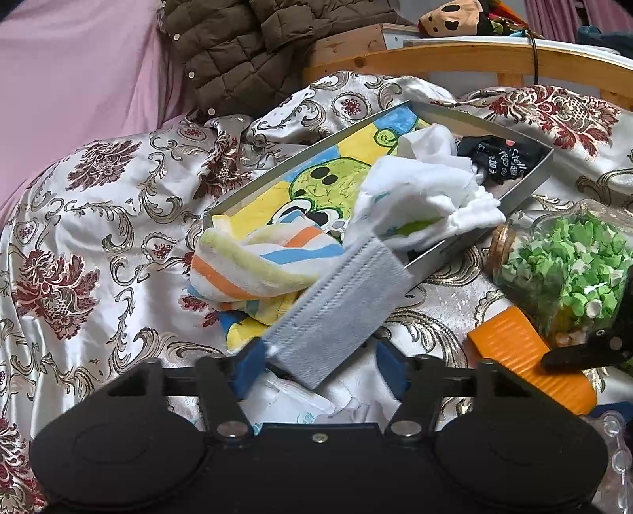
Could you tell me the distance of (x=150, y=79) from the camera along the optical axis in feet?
2.417

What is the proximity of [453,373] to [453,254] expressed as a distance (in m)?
0.165

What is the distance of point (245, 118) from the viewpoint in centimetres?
67.7

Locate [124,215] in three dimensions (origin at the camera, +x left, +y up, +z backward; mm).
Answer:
(313, 93, -392)

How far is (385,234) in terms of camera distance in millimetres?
221

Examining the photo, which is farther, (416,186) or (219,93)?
(219,93)

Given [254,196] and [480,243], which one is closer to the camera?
[480,243]

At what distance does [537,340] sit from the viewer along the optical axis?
148 millimetres

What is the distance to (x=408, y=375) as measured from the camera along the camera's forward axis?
92 millimetres

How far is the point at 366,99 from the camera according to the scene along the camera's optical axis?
492mm

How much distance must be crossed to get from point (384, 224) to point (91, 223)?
43.9 cm

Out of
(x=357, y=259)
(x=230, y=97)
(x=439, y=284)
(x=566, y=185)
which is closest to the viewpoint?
(x=357, y=259)

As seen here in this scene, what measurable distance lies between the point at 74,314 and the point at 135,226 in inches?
7.00

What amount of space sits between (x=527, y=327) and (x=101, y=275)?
508mm

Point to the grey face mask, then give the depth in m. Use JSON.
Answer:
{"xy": [340, 312], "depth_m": 0.151}

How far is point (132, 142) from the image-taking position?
0.497m

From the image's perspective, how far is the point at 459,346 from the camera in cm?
19.1

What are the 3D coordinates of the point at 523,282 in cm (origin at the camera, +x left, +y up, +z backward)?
(-15.3, -0.6, -18.6)
